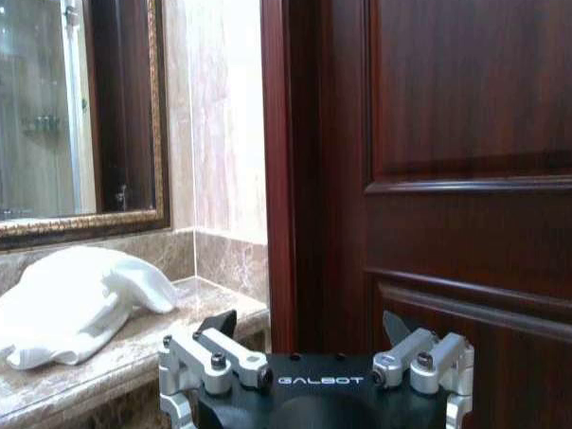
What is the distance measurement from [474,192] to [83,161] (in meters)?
2.24

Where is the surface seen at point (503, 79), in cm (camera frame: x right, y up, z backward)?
(34.5, 16.1, -47.5)

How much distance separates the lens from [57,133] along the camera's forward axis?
2.16m

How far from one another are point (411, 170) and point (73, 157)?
233.4 cm

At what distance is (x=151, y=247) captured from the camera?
90.9 cm

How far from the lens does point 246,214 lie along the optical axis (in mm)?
818

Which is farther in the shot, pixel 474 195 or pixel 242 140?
pixel 242 140

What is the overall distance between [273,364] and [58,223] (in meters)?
0.81

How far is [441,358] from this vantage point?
0.13 metres

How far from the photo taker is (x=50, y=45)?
2.09 meters

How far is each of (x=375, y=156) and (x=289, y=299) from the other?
1.003 feet

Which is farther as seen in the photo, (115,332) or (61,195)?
(61,195)

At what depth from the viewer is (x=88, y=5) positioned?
1.70 metres

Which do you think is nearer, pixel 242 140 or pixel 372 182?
pixel 372 182

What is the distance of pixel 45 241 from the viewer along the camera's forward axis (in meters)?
0.74

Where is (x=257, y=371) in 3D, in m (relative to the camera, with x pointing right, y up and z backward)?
(-0.011, -0.045, -0.118)

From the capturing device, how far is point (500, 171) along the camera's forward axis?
48.6cm

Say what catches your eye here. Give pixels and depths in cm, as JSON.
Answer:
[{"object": "towel", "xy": [74, 304], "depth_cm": 58.1}]
